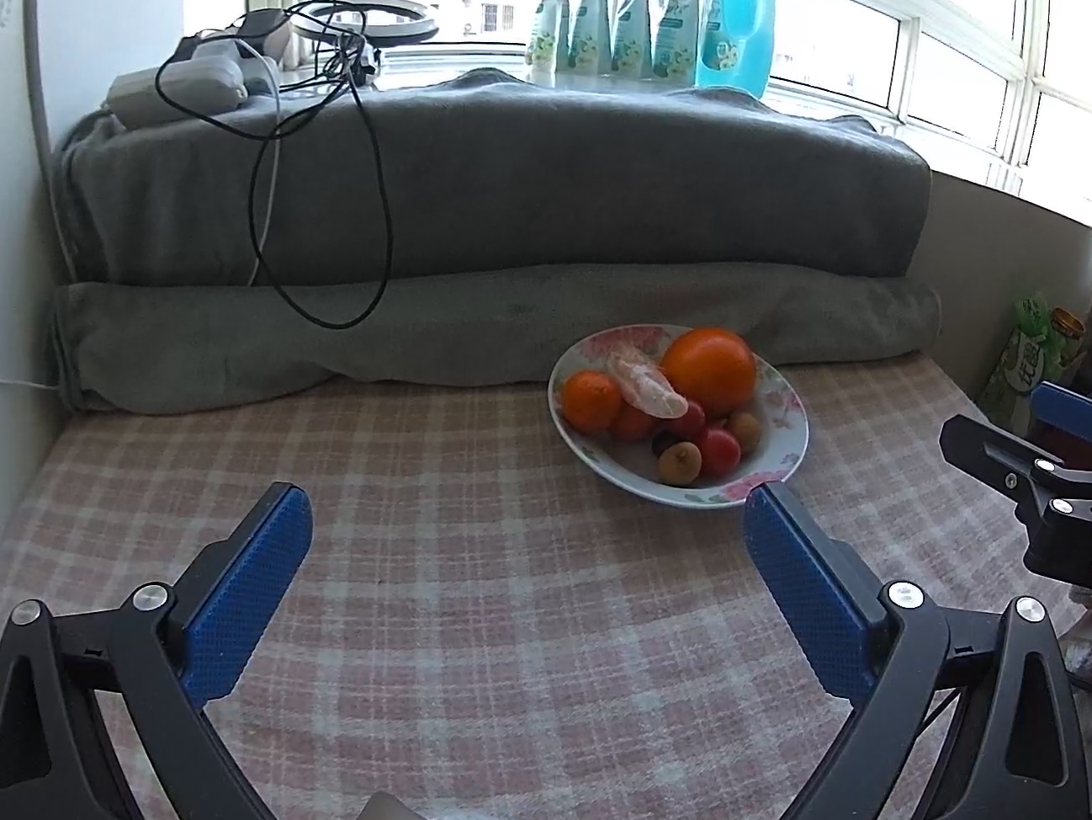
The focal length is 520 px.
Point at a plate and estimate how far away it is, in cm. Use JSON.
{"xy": [605, 458], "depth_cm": 29.8}
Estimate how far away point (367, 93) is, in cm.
33.5
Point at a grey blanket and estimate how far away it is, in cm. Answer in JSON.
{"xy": [151, 351], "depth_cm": 32.2}
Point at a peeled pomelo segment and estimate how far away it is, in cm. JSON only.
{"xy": [647, 389], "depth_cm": 28.7}
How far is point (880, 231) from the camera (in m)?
0.415
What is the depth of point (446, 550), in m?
0.266
